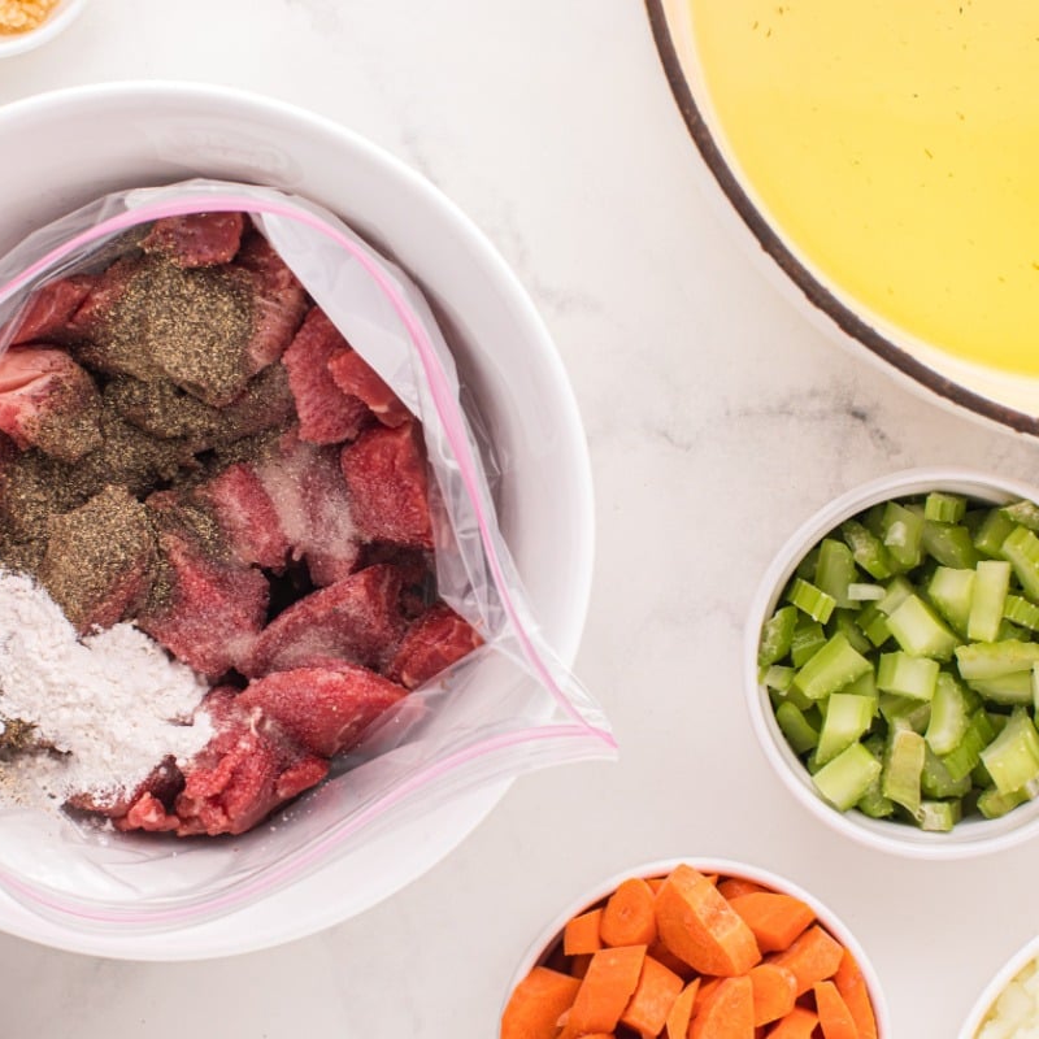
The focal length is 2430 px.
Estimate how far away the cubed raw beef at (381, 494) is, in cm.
74.0
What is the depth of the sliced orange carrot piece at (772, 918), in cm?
80.8
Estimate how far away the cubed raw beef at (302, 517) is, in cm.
75.2
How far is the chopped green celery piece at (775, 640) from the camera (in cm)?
82.4
